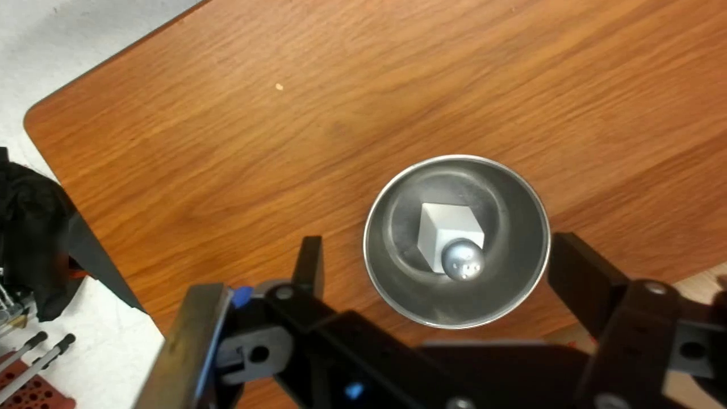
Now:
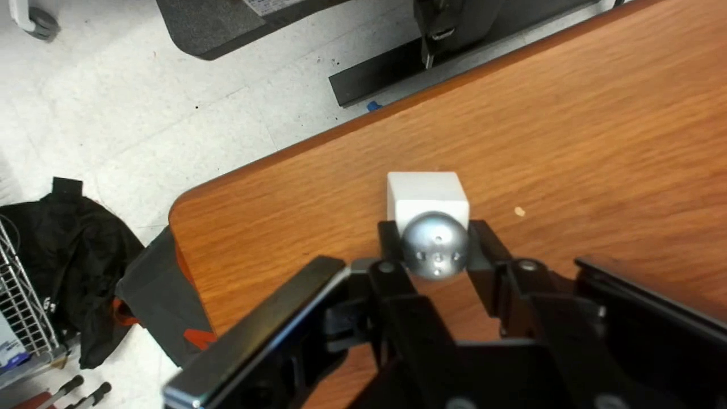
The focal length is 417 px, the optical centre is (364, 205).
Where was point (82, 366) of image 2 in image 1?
[40, 319]
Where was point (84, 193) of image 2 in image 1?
[11, 159]
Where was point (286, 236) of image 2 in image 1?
[115, 127]
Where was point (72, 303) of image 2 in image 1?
[20, 265]
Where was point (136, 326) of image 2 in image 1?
[88, 278]
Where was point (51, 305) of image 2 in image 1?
[0, 269]
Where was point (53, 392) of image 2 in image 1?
[18, 348]
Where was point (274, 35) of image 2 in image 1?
out of view
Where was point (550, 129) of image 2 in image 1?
[289, 20]
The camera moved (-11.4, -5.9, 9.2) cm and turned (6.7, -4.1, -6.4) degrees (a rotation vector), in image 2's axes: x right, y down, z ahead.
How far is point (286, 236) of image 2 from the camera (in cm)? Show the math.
In image 1: (115, 127)
Lens distortion: small
With the camera's turn undone = (115, 127) rotated by (-6.7, 4.1, 6.4) degrees = (165, 154)
Disparity in x = 165 - 286 = -121 px
Pixels from centre = 165 - 364 = -199 px
Depth = (focal length * move right - pixels from centre * move ahead) / disparity = (417 * (-11.4) - (-199) * 9.2) / (-121) = (-4753.8 - (-1830.8)) / (-121) = -2923 / (-121) = 24.2 cm
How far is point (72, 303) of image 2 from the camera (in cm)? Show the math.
In image 1: (20, 265)
Lens distortion: small
With the camera's turn undone = (20, 265) rotated by (-6.7, 4.1, 6.4) degrees = (55, 275)
Disparity in y = 275 - 303 = -28 px
Pixels from centre = 275 - 205 = 70 px
Depth = (focal length * move down - pixels from centre * move ahead) / disparity = (417 * (-5.9) - 70 * 9.2) / (-28) = (-2460.3 - 644) / (-28) = -3104.3 / (-28) = 110.9 cm
